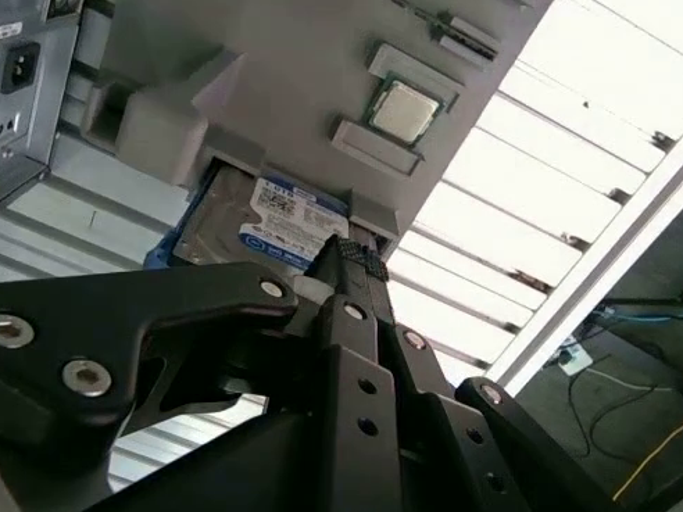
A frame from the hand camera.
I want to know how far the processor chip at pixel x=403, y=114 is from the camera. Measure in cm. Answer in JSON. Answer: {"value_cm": 32.5}
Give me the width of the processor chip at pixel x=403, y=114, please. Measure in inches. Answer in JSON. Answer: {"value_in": 1.3}
